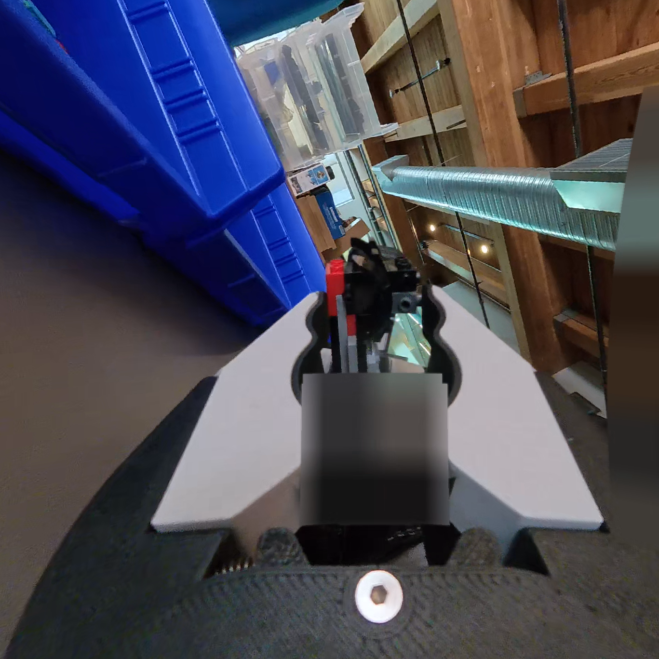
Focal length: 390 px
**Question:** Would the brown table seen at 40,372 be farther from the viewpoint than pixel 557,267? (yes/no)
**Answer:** no

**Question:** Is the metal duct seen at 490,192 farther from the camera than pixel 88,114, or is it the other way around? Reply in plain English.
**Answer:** The farther one is the metal duct seen at 490,192.

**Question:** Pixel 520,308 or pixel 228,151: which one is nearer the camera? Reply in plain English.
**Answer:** Pixel 228,151 sits closer.

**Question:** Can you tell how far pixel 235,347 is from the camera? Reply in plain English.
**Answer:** Approximately 0.37 metres.

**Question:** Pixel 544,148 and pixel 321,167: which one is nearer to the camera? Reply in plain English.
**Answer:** That's pixel 321,167.

